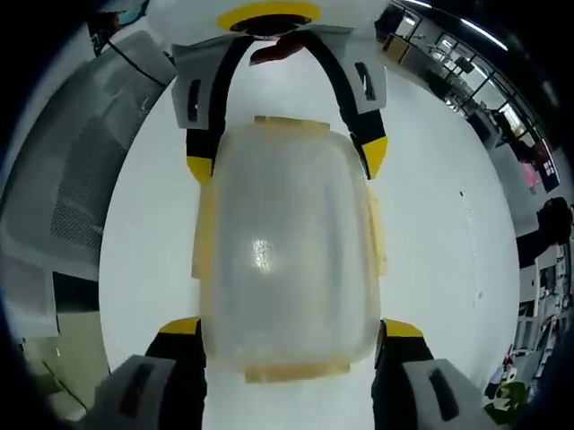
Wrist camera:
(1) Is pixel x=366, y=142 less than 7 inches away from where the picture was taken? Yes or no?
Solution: Yes
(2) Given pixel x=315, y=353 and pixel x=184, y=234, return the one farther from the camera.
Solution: Pixel x=184, y=234
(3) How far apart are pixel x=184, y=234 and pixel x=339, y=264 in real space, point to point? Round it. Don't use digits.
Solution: Six inches
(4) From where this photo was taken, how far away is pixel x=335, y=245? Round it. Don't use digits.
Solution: Six inches
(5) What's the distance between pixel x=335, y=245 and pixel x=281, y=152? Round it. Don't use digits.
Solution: Four inches
